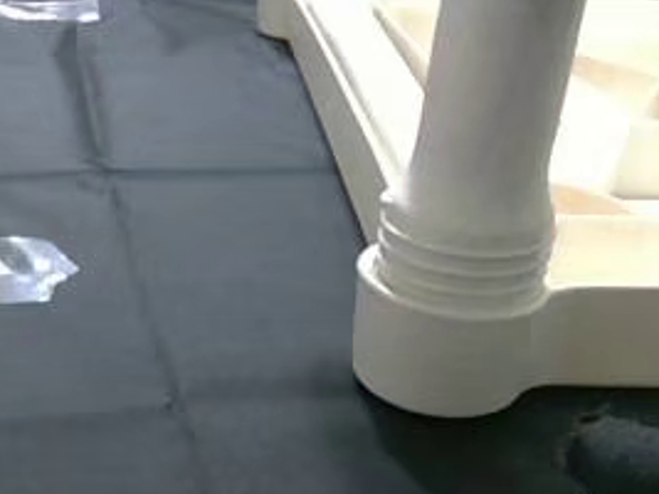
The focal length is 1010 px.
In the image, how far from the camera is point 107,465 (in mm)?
261

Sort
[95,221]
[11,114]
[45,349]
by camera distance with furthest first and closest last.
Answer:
[11,114] → [95,221] → [45,349]

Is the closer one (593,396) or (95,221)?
(593,396)

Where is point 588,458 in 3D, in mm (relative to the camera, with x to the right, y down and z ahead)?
(26, 22, 104)

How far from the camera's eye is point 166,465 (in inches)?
10.42

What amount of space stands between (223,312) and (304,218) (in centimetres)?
9.4

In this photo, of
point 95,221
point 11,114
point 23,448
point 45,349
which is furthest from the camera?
point 11,114

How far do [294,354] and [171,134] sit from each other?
0.732ft

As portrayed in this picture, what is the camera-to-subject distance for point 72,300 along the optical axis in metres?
0.348

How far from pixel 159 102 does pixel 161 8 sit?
0.244 metres

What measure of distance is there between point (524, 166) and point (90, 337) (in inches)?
5.80

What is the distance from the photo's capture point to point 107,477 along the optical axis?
10.07 inches

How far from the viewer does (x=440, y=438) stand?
0.289 m

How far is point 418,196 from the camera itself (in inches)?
11.36

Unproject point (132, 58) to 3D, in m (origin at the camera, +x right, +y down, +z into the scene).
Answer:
(-0.127, -0.119, 0.649)

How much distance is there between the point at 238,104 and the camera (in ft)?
1.873

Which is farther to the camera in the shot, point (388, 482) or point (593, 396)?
point (593, 396)

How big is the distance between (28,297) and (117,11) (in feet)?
1.530

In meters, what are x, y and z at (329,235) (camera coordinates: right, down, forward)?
(-0.001, -0.004, 0.418)

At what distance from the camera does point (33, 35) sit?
685mm

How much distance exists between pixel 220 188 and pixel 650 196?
19.5 centimetres

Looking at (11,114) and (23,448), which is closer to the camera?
(23,448)

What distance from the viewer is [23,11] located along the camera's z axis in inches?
29.17
